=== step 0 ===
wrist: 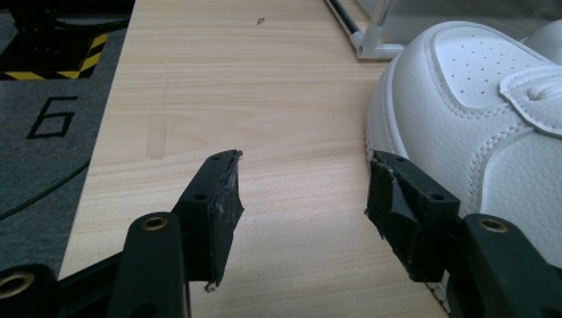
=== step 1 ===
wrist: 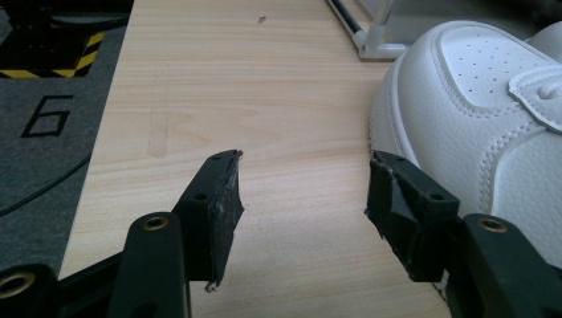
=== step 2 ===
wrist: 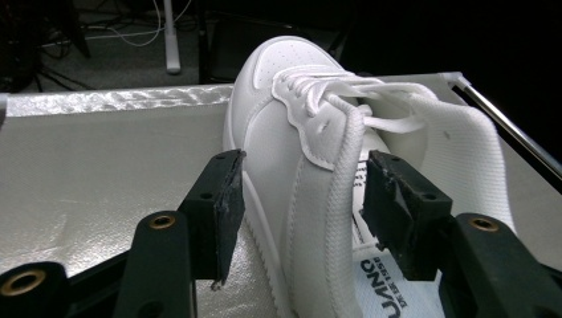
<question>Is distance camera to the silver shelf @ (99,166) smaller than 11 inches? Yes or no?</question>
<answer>Yes</answer>
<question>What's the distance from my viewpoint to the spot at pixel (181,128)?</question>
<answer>8.6 inches</answer>
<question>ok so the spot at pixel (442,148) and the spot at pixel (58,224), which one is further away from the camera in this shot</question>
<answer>The spot at pixel (58,224)</answer>
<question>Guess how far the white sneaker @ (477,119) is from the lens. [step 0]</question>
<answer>4.4 inches</answer>
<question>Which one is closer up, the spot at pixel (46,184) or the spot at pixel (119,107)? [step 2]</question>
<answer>The spot at pixel (46,184)</answer>
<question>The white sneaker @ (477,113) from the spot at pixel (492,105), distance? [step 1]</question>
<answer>0.2 inches</answer>
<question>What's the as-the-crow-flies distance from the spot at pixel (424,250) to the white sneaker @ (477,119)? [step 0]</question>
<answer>2.7 inches</answer>
